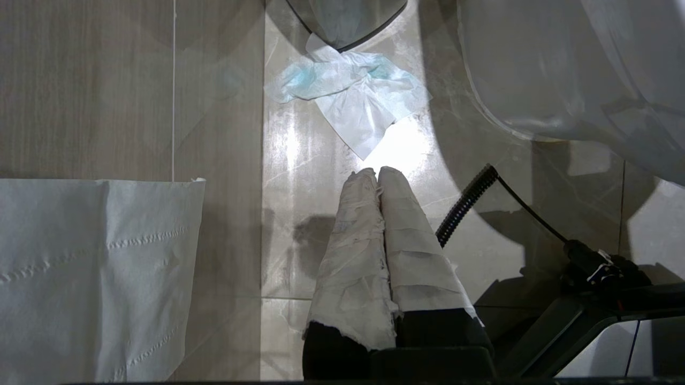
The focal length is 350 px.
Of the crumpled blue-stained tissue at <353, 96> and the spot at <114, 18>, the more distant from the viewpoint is the crumpled blue-stained tissue at <353, 96>.
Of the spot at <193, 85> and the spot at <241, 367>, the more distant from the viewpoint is the spot at <241, 367>.
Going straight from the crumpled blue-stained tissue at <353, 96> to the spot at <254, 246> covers 30.7 cm.
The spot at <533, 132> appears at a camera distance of 56.0 cm.
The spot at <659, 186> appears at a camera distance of 57.8 cm.
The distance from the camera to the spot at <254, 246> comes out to 57.5 cm.
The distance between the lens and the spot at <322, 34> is 53.7 cm.
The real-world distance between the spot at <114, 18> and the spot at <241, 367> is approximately 48.9 cm.
